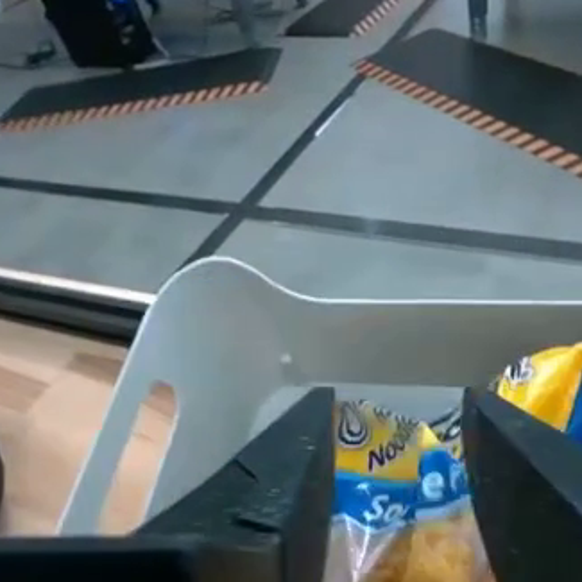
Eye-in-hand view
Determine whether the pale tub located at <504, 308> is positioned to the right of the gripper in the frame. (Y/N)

Y.

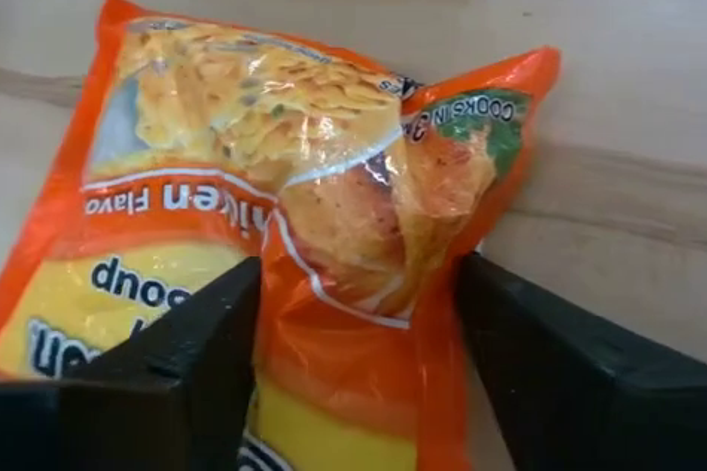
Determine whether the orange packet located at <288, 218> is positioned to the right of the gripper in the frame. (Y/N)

N.

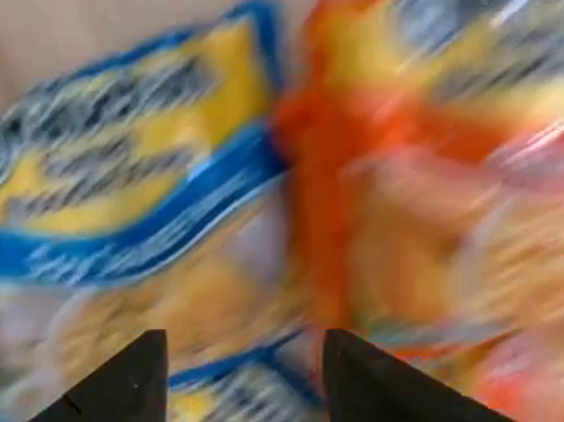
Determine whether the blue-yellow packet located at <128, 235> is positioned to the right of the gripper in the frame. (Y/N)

N.

